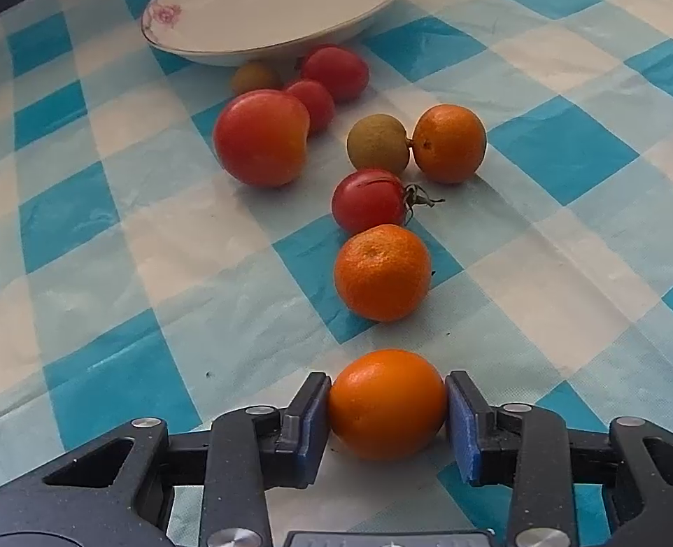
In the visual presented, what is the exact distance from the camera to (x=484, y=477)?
0.104 meters

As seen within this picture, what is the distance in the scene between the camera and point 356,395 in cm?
13.8

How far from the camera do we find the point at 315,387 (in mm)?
138

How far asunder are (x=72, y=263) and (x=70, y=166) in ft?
0.251

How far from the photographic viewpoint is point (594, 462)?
0.302 feet

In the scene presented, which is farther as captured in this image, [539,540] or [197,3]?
[197,3]

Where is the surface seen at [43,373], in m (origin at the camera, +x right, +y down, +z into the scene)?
(-0.123, 0.041, 0.191)

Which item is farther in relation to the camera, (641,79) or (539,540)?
(641,79)

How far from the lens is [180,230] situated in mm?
227

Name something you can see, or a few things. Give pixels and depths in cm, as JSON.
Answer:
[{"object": "orange mandarin", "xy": [387, 404], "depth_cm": 13.4}]

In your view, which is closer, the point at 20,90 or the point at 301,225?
the point at 301,225

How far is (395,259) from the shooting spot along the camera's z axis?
0.171 m

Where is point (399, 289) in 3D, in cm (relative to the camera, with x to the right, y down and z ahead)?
(2.1, 0.5, 17.1)

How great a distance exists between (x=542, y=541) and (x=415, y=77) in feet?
0.834

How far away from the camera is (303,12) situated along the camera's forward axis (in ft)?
1.039

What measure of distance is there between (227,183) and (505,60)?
0.167 m

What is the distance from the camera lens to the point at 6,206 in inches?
10.07

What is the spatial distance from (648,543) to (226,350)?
0.159 metres
